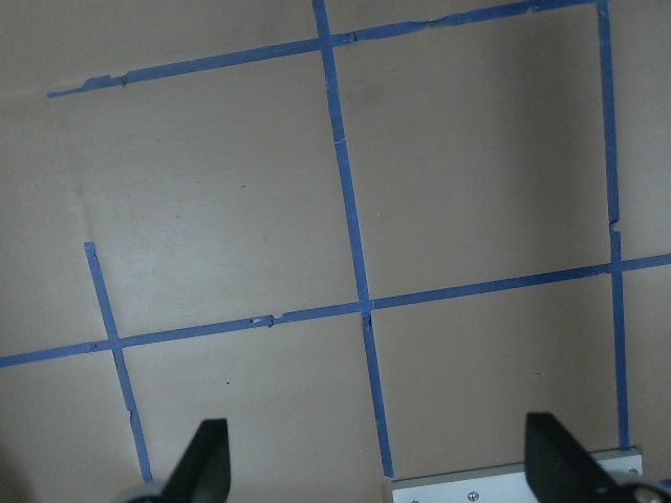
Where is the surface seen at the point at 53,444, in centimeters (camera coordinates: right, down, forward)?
(-29.1, 19.8, 49.7)

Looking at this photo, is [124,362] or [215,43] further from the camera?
[124,362]

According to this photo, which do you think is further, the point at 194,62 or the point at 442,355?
the point at 442,355

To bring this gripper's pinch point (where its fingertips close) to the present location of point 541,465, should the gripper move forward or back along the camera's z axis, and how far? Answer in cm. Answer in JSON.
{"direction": "back", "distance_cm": 2.7}

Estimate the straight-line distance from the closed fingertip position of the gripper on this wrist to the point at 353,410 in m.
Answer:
0.342

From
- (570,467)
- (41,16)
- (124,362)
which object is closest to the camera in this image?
(570,467)

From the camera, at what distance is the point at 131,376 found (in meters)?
0.482

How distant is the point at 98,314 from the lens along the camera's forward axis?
0.469 metres

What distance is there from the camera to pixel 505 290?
1.513 ft

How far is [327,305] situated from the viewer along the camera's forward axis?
0.466 metres

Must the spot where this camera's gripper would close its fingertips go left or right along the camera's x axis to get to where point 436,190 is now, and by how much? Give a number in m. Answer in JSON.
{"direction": "right", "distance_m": 0.078}

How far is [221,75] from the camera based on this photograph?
0.425 meters

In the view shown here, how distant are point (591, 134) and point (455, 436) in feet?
1.034

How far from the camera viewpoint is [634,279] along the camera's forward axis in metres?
0.458

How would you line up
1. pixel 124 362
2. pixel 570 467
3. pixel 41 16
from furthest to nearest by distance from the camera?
1. pixel 124 362
2. pixel 41 16
3. pixel 570 467

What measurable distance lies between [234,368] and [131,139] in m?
0.234

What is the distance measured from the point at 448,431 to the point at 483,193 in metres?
0.240

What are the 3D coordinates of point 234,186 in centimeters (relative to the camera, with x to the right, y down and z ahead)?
(-9.4, -6.0, 44.4)

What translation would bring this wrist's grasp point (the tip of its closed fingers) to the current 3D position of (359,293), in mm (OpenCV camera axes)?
(9, -17, 303)

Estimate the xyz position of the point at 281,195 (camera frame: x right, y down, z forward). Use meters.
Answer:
(-0.051, -0.051, 0.445)

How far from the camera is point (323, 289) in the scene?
1.517ft

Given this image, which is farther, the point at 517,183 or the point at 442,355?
the point at 442,355

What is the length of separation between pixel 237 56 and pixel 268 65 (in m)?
0.028

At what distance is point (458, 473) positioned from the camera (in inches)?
19.59

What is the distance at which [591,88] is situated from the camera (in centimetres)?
42.4

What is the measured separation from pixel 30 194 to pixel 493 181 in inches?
16.65

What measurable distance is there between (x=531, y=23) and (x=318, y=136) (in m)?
0.205
